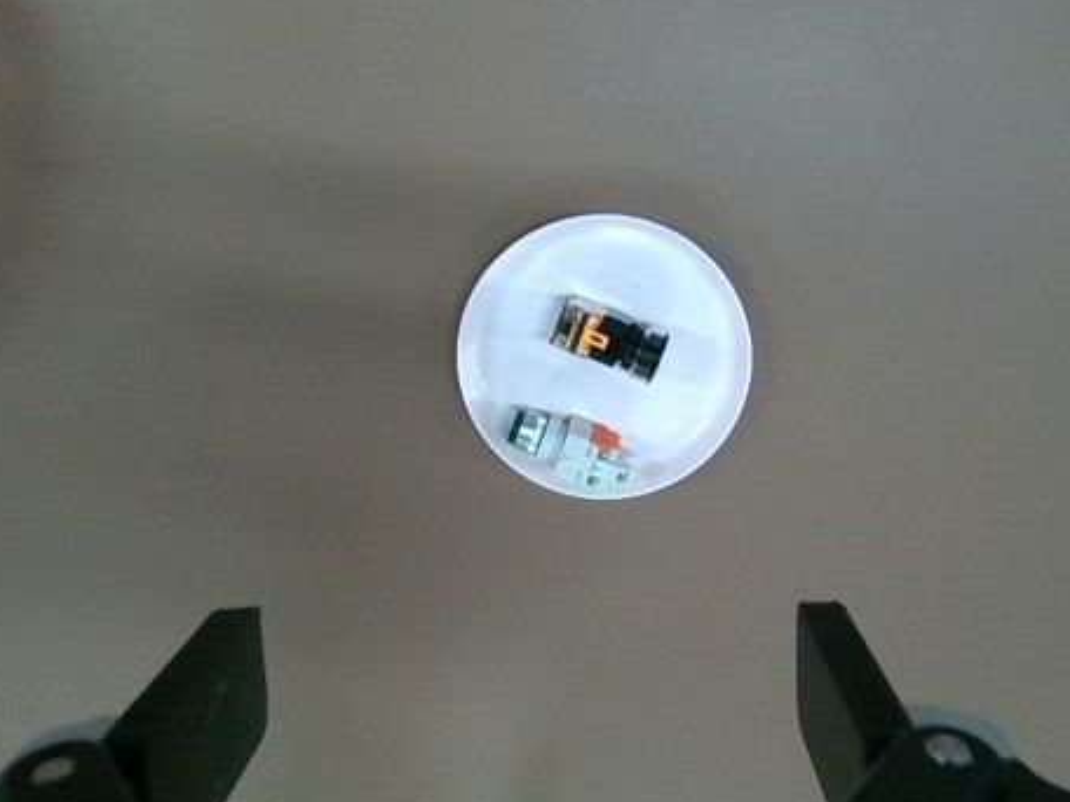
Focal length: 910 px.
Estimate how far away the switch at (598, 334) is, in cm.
56.5
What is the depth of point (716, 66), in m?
0.551
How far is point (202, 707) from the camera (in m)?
0.126
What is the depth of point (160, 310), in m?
0.590
